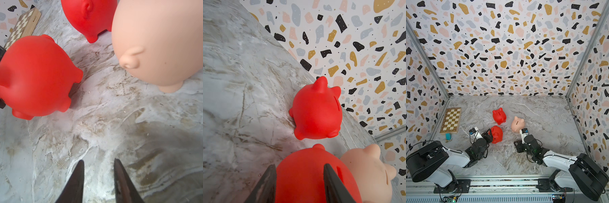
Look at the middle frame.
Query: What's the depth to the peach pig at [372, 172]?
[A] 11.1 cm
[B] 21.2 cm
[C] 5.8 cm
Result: B
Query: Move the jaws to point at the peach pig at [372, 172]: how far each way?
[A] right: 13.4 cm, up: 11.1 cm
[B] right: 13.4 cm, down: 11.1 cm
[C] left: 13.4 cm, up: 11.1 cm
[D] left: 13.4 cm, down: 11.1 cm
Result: B
